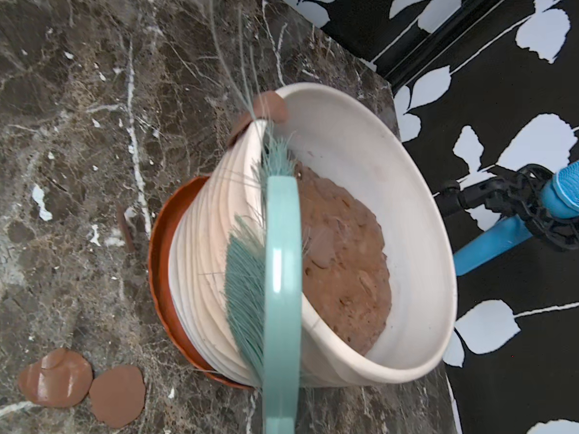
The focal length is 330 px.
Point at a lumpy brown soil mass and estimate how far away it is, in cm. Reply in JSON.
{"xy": [347, 289], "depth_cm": 28.1}
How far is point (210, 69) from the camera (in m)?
0.423
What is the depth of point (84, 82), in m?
0.317
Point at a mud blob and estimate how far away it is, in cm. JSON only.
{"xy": [54, 382], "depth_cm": 23.4}
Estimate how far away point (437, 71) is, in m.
0.678
